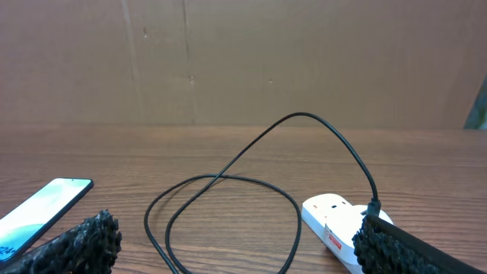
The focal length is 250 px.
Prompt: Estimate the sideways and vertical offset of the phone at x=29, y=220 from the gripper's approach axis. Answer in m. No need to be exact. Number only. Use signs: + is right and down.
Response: (-0.30, 0.18)

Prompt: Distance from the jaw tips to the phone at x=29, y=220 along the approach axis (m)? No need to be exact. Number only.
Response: 0.19

